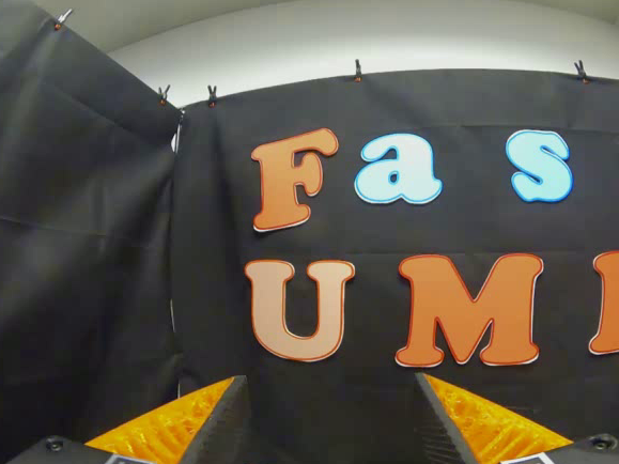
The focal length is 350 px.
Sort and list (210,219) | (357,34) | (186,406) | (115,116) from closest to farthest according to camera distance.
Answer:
(186,406), (115,116), (210,219), (357,34)

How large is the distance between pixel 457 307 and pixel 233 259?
2.183ft

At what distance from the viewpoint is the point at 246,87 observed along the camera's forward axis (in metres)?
1.205

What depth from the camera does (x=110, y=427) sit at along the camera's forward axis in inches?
26.54

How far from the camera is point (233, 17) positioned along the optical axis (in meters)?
1.652

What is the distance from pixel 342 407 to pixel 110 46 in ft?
9.400

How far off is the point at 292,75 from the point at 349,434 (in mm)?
1356

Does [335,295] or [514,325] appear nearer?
[514,325]

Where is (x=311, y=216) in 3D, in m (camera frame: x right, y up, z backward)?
(0.006, 0.049, -0.943)

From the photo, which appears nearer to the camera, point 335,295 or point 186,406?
point 186,406

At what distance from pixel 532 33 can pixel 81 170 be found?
207.0 centimetres

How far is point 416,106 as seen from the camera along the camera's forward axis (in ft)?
2.966

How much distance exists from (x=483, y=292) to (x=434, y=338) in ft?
0.558

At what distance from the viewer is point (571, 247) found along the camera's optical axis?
0.647 metres

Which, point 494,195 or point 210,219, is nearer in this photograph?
point 494,195

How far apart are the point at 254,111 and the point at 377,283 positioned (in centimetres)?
79.6

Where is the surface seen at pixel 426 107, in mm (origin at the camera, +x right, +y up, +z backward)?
(331, 413, -891)

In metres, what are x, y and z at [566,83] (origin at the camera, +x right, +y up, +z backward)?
(0.769, 0.528, -0.732)

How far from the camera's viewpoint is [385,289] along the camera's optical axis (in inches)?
31.83

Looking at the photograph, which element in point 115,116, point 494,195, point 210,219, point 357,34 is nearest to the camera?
point 494,195

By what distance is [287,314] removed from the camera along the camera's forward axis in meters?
0.908

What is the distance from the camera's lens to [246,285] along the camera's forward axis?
1006 millimetres

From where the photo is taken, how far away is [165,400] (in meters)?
0.908
